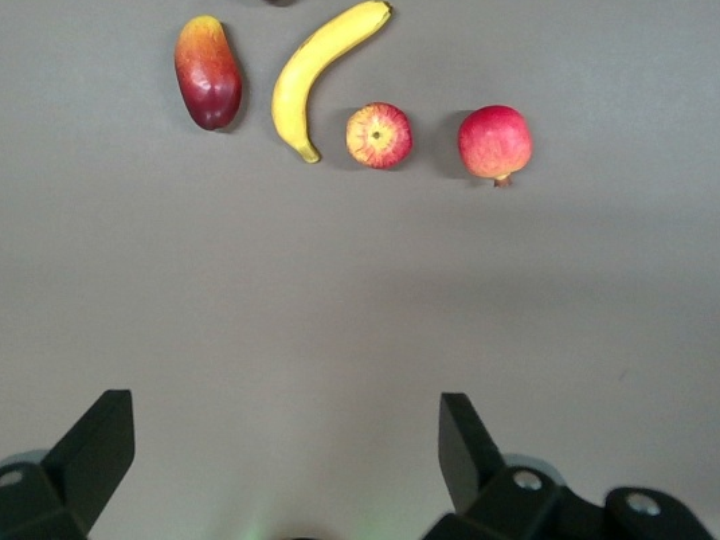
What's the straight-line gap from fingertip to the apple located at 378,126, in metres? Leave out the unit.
0.418
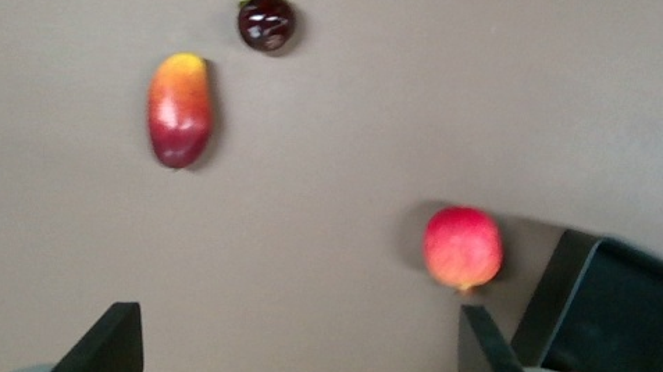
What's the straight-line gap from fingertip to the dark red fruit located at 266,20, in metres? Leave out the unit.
0.416
